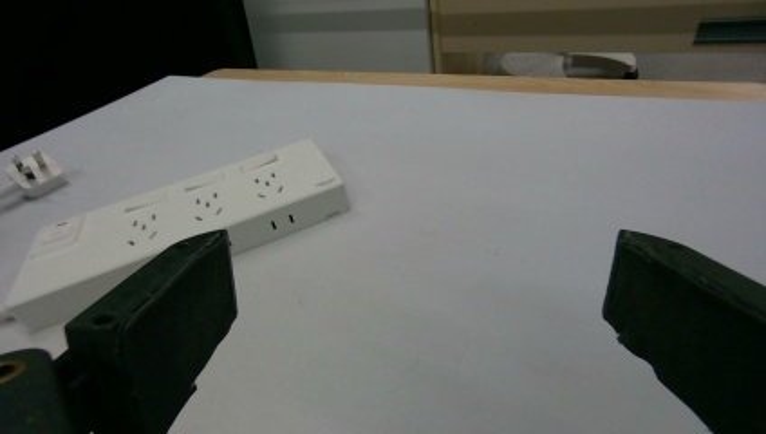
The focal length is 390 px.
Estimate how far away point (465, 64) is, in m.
1.728
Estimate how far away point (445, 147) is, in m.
0.337
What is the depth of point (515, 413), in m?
0.158
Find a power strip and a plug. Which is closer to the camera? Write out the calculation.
Power strip: at (275, 194), depth ≈ 27.3 cm
Plug: at (35, 172), depth ≈ 37.7 cm
Compare the depths: 27.3 < 37.7
Closer: power strip
